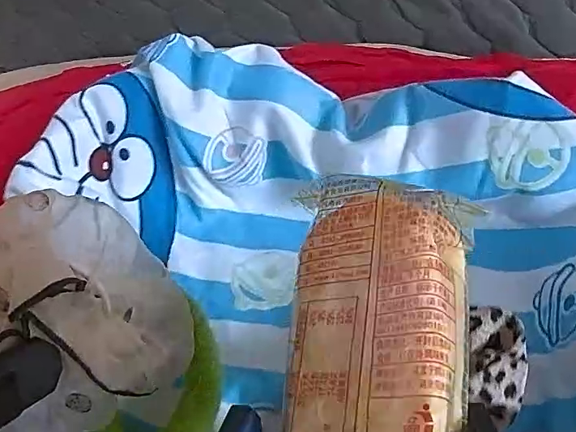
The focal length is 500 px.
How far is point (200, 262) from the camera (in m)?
0.255
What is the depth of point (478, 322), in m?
0.176
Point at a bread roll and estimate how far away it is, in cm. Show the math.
Location: (380, 312)
Edge pixels: (292, 347), (465, 364)
Size in pixels = √((465 − 292)² + (364 − 347)²) = 174 px
Physical size ≈ 4.0 cm
Distance from the camera = focal length × physical size / size in pixels = 500 × 4.0 / 174 = 11.5 cm
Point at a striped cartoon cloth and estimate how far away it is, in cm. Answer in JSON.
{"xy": [204, 140], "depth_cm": 23.9}
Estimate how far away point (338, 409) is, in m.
0.102
